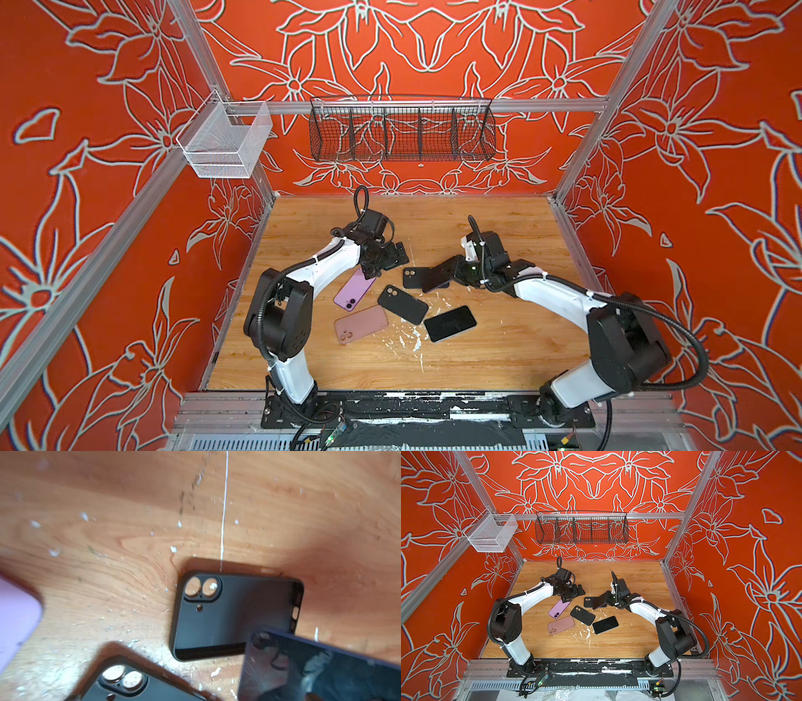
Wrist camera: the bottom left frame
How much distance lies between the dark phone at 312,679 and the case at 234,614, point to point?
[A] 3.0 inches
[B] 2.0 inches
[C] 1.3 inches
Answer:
A
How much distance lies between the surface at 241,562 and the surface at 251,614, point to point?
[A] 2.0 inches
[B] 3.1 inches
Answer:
A
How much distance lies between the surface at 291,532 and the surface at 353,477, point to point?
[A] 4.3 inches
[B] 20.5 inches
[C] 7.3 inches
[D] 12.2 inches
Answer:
A
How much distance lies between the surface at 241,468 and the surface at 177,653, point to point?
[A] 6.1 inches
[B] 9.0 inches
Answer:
A
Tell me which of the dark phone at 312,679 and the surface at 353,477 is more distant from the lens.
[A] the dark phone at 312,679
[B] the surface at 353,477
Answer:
B
